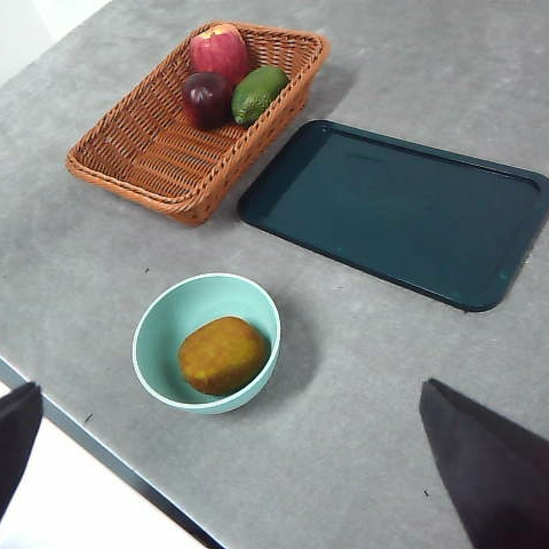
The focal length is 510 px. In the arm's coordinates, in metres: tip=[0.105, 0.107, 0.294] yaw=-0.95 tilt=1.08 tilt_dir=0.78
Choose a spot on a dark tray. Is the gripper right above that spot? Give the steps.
Dark tray: pixel (444, 223)
Spot straight below the gripper: below the picture
Offset right in the picture ≈ 0.127 m
Offset up in the picture ≈ 0.282 m
Picture right, in the arm's axes = (cos(yaw), sin(yaw)) = (cos(-0.95), sin(-0.95)) = (0.582, -0.813)
Picture up, in the arm's axes = (-sin(yaw), cos(yaw)) = (0.813, 0.582)
Move = offset right * picture right + offset up * picture up = 0.127 * (0.582, -0.813) + 0.282 * (0.813, 0.582) = (0.303, 0.061) m
Target = tip + move = (0.105, 0.107) + (0.303, 0.061) = (0.408, 0.168) m
Length of the move = sqrt(0.303^2 + 0.061^2) = 0.309 m
Lined up (within 0.02 m)? 0.309 >= 0.02, so no
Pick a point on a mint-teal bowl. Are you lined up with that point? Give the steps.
Mint-teal bowl: pixel (203, 297)
Spot straight below the gripper: below the picture
Offset right in the picture ≈ -0.091 m
Offset up in the picture ≈ 0.214 m
Picture right, in the arm's axes = (cos(yaw), sin(yaw)) = (cos(-0.95), sin(-0.95)) = (0.582, -0.813)
Picture up, in the arm's axes = (-sin(yaw), cos(yaw)) = (0.813, 0.582)
Move = offset right * picture right + offset up * picture up = -0.091 * (0.582, -0.813) + 0.214 * (0.813, 0.582) = (0.121, 0.199) m
Target = tip + move = (0.105, 0.107) + (0.121, 0.199) = (0.226, 0.306) m
Length of the move = sqrt(0.121^2 + 0.199^2) = 0.233 m
Lined up (within 0.02 m)? 0.233 >= 0.02, so no
